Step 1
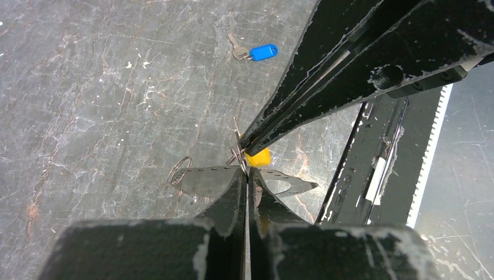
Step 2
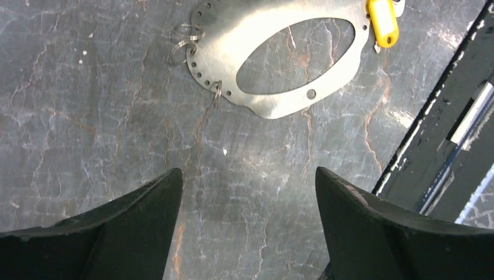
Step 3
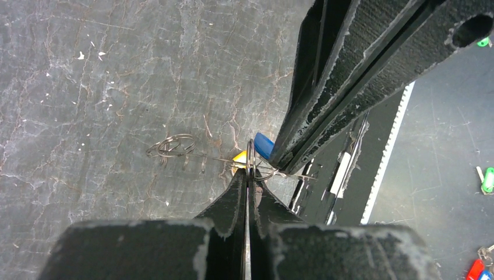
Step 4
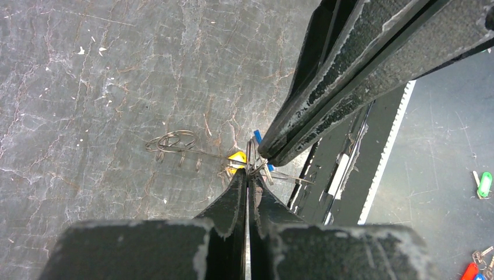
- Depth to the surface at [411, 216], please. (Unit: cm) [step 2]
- Approximately 8.0 centimeters
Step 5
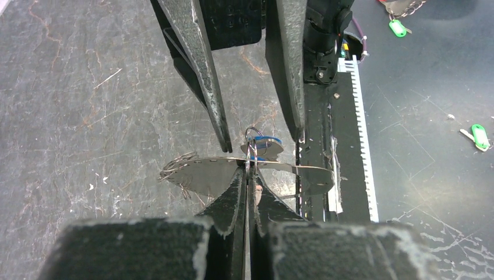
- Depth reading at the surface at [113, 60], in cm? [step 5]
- Approximately 54.1 centimeters
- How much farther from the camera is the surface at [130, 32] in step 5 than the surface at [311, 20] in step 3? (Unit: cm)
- 45.3 centimeters
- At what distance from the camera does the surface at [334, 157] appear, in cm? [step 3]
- Approximately 40.0 centimeters
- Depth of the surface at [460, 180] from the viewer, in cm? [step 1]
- Approximately 38.4 centimeters
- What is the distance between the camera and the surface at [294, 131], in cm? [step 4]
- Approximately 9.1 centimeters
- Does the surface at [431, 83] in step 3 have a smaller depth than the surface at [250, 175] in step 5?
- No
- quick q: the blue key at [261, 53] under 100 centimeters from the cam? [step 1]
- Yes
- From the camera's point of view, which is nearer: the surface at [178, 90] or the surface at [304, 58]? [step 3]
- The surface at [304, 58]
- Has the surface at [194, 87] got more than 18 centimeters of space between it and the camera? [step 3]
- Yes
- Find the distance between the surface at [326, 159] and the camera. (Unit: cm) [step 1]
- Approximately 37.3 centimeters
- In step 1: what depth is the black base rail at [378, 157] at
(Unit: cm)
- Approximately 38.2 centimeters
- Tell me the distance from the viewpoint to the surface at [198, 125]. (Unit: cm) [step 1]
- Approximately 36.6 centimeters
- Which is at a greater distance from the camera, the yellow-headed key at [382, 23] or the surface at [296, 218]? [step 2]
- The surface at [296, 218]
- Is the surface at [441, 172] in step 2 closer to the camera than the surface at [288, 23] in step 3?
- Yes
